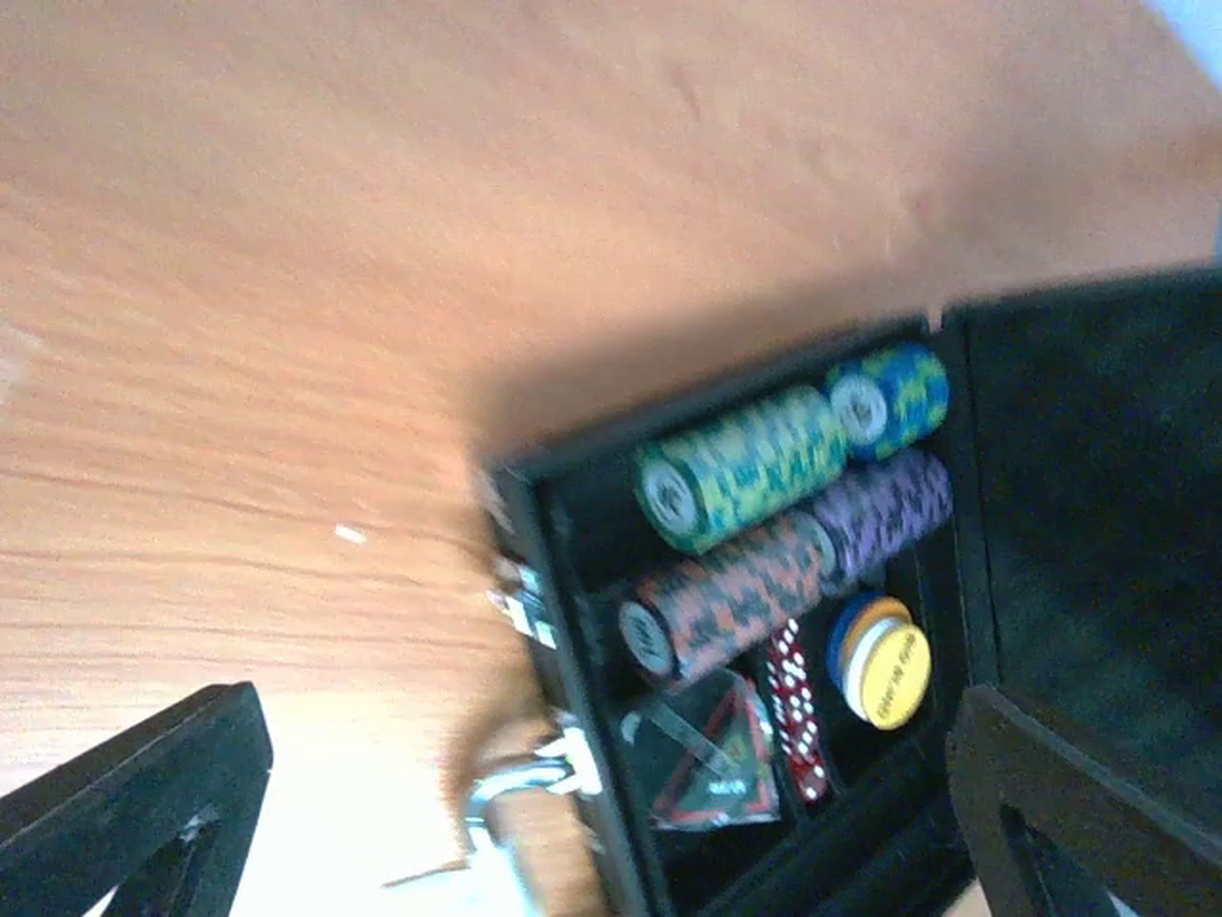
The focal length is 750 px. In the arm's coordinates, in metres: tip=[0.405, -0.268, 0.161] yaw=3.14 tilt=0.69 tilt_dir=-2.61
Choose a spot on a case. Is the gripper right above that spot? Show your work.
Case: pixel (1066, 583)
Where the gripper would land: (315, 537)
Offset right in the image ≈ 0.304 m
Offset up in the image ≈ -0.046 m
Image right, in the arm's axes = (cos(yaw), sin(yaw)) = (cos(3.14), sin(3.14)) = (-1.000, 0.002)
Image up, in the arm's axes = (-sin(yaw), cos(yaw)) = (-0.002, -1.000)
Move = offset right × image right + offset up × image up = 0.304 × (-1.000, 0.002) + (-0.046) × (-0.002, -1.000) = (-0.304, 0.047) m
Target = tip + move = (0.405, -0.268) + (-0.304, 0.047) = (0.101, -0.221) m
Distance to move = √((-0.304)² + 0.047²) = 0.308 m
Lined up (within 0.02 m)? 0.308 ≥ 0.02, so no
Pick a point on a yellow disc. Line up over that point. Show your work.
Yellow disc: pixel (898, 667)
Where the gripper would land: (315, 537)
Offset right in the image ≈ 0.242 m
Offset up in the image ≈ -0.084 m
Image right, in the arm's axes = (cos(yaw), sin(yaw)) = (cos(3.14), sin(3.14)) = (-1.000, 0.002)
Image up, in the arm's axes = (-sin(yaw), cos(yaw)) = (-0.002, -1.000)
Move = offset right × image right + offset up × image up = 0.242 × (-1.000, 0.002) + (-0.084) × (-0.002, -1.000) = (-0.242, 0.084) m
Target = tip + move = (0.405, -0.268) + (-0.242, 0.084) = (0.163, -0.184) m
Distance to move = √((-0.242)² + 0.084²) = 0.256 m
Lined up to begin with (within 0.02 m)? 0.256 ≥ 0.02, so no
